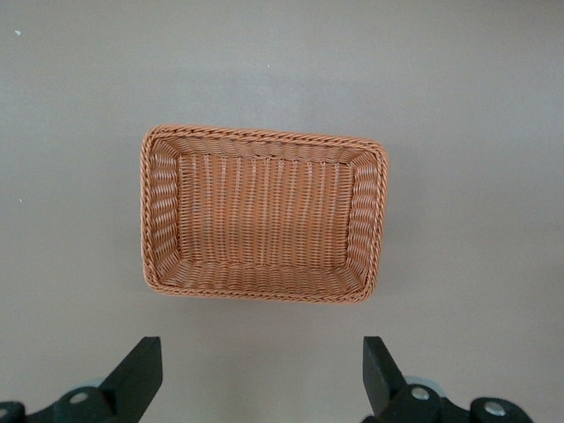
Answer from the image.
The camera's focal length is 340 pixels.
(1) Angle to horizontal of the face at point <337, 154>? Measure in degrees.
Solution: 66
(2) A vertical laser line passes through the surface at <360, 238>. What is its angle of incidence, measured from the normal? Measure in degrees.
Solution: 71
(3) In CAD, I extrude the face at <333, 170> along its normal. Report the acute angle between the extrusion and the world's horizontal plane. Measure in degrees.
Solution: 87
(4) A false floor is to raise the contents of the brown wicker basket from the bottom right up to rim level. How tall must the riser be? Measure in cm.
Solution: 5.8
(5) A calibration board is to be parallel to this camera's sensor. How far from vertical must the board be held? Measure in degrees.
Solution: 81
